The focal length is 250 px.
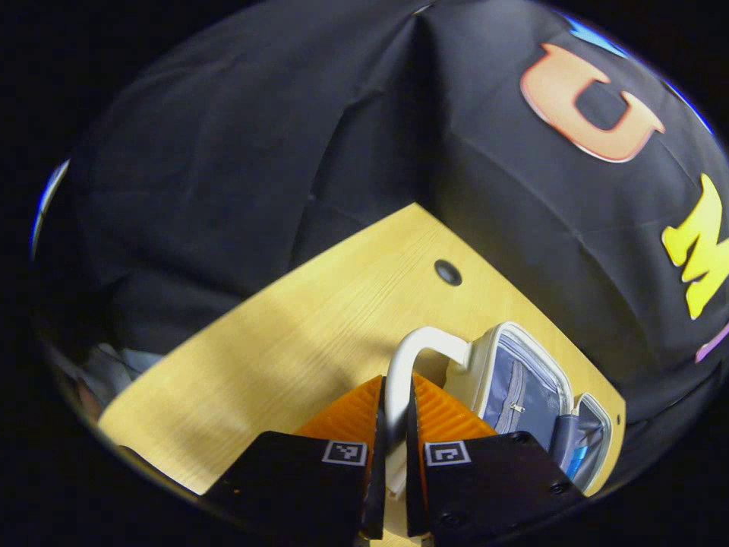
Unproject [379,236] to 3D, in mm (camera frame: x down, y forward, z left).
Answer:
(-54, 308, -18)

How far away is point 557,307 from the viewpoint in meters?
0.39

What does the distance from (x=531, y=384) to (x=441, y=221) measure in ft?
1.17

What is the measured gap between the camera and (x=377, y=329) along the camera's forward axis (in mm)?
215

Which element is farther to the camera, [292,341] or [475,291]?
[475,291]

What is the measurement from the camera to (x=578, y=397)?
0.18m

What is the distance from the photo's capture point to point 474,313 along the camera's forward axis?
29.8 centimetres

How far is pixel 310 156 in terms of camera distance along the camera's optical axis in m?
0.38

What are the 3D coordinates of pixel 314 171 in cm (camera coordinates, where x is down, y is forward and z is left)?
(-21.9, 41.7, 10.2)

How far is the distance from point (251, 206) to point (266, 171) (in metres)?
0.09

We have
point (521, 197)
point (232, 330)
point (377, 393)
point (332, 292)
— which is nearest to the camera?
point (377, 393)

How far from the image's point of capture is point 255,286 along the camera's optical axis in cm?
59.8

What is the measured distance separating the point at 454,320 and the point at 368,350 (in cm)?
12.9

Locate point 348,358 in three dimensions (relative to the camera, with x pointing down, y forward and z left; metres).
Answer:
(0.077, 0.183, 0.014)

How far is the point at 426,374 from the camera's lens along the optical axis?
8.09 inches

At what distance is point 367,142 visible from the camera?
39.2 centimetres

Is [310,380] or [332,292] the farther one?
[332,292]

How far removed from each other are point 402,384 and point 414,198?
0.41 meters

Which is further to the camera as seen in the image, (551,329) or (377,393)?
(551,329)

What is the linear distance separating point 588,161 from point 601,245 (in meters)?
0.18

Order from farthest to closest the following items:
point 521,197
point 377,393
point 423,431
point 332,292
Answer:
1. point 521,197
2. point 332,292
3. point 377,393
4. point 423,431

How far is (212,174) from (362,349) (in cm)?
38.0

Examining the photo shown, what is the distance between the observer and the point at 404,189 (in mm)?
441
